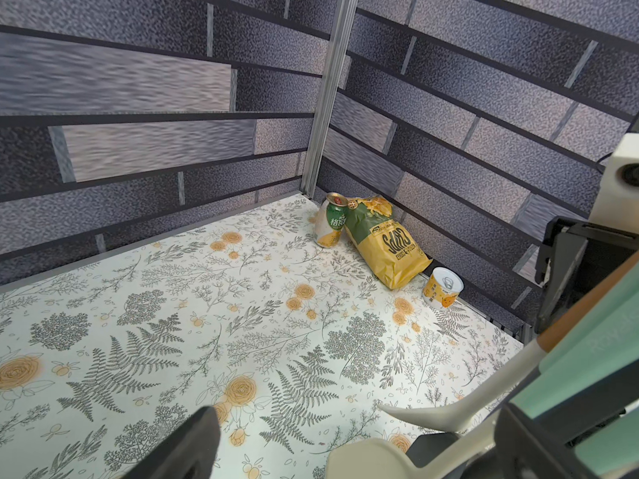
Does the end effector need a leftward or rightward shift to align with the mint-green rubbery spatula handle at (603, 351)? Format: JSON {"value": "right"}
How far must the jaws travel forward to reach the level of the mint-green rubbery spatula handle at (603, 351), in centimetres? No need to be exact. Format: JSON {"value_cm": 3}
